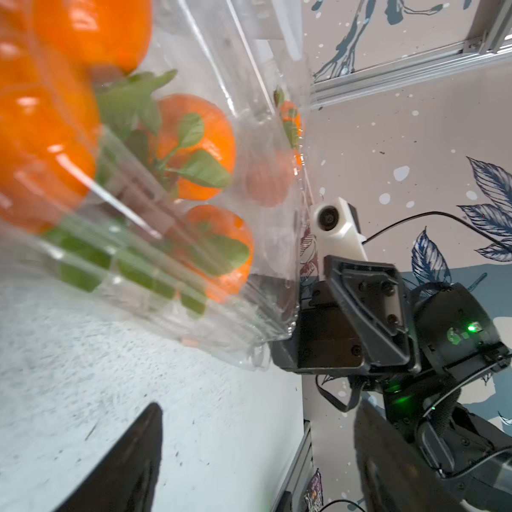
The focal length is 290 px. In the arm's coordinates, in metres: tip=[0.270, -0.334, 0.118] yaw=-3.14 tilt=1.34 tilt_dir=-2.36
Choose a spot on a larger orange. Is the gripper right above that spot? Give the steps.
Larger orange: at (1, 120)
Spot straight below the gripper: (35, 395)
Gap right in the image ≈ -0.066 m
Gap up in the image ≈ 0.068 m
Image right, in the arm's axes = (cos(yaw), sin(yaw)) = (cos(-3.14), sin(-3.14)) = (-1.000, -0.002)
Image up, in the arm's axes = (-sin(yaw), cos(yaw)) = (0.002, -1.000)
Move = gap right * image right + gap up * image up = -0.066 * (-1.000, -0.002) + 0.068 * (0.002, -1.000) = (0.066, -0.068) m
Target = tip + move = (0.270, -0.334) + (0.066, -0.068) = (0.336, -0.402) m
Distance to move = sqrt(0.066^2 + (-0.068)^2) = 0.095 m
Lined up (within 0.02 m)? 0.095 >= 0.02, so no
